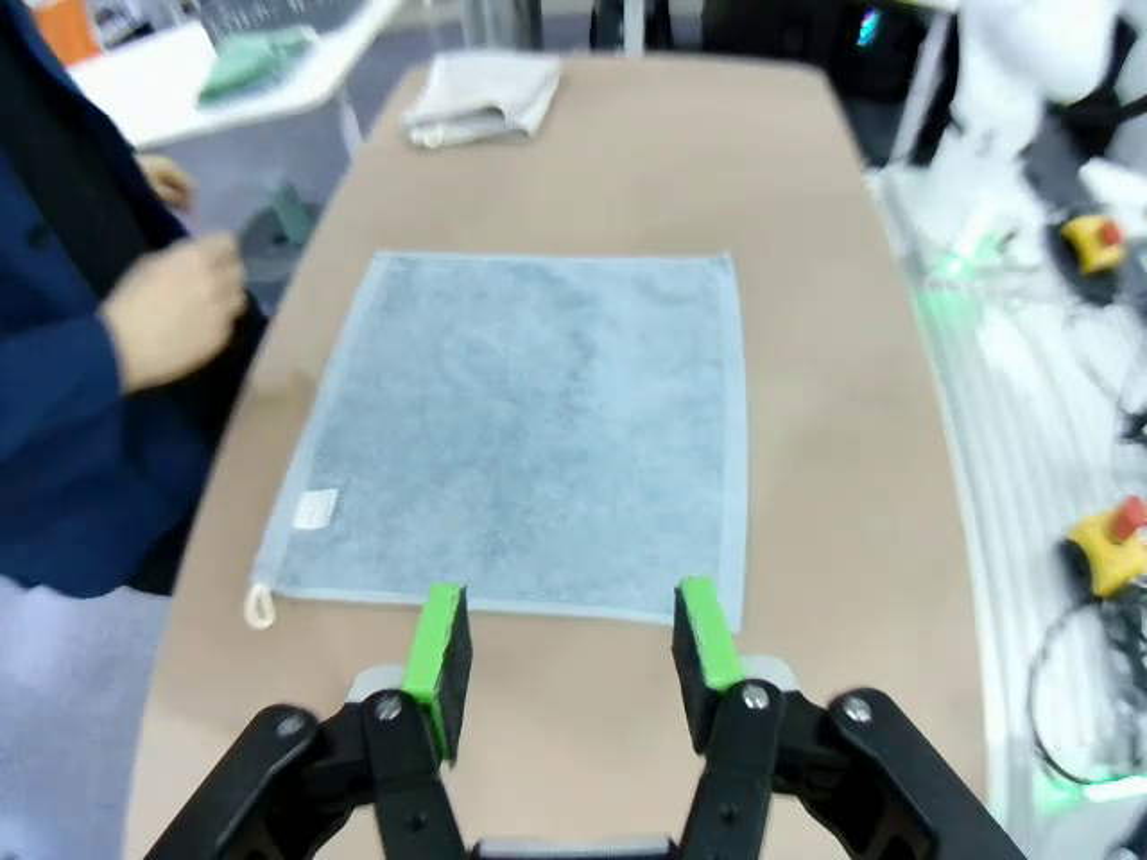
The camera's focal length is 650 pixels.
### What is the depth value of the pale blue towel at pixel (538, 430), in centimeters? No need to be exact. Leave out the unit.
49

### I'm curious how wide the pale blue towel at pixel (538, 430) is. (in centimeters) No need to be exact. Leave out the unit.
35

